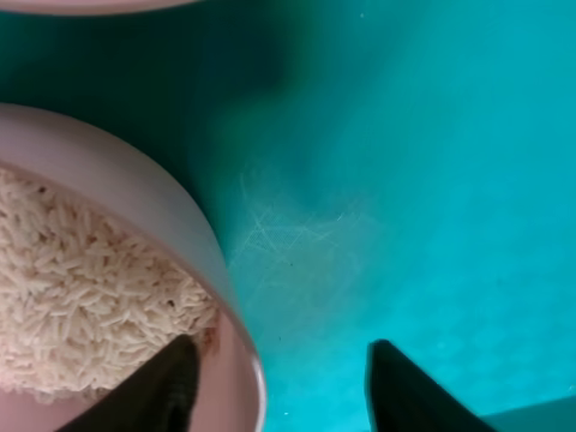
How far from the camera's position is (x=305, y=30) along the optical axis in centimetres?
8.9

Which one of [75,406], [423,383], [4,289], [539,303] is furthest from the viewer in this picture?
[539,303]

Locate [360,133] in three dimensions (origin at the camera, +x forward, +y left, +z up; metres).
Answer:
(0.103, -0.019, 0.022)

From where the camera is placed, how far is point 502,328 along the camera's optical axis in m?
0.152

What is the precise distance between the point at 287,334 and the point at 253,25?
0.330 feet

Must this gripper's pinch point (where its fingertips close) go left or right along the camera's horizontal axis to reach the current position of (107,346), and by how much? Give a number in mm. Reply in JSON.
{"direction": "left", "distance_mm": 49}

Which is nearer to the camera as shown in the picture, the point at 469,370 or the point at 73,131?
the point at 73,131

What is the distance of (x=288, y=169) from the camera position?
106 mm

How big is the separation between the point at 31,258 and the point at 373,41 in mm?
98

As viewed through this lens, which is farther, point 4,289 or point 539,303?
point 539,303

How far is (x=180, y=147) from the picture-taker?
0.328ft

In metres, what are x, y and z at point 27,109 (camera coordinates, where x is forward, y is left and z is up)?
(0.083, 0.056, 0.023)

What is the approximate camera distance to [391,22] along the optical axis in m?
0.090

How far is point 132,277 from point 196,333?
26mm

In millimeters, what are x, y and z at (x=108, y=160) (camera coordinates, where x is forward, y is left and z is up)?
(70, 32, 10)

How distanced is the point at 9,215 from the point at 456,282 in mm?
134

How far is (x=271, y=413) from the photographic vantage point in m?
0.165

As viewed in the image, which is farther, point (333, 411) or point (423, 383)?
point (333, 411)

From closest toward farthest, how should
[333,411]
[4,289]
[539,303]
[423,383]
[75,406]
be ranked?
[423,383]
[4,289]
[75,406]
[539,303]
[333,411]

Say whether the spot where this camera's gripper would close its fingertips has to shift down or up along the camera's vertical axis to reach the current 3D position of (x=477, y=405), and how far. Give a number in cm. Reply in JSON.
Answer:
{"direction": "down", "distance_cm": 5.4}

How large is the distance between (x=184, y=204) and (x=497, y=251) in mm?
104

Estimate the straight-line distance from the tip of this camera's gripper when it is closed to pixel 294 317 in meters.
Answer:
0.041

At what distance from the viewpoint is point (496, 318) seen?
0.148 m

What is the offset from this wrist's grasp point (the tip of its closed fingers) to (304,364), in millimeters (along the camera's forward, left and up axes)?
(55, -8, -23)

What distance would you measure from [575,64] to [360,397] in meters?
0.141

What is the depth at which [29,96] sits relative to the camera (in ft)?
0.295

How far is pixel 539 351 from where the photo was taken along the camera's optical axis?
0.533 ft
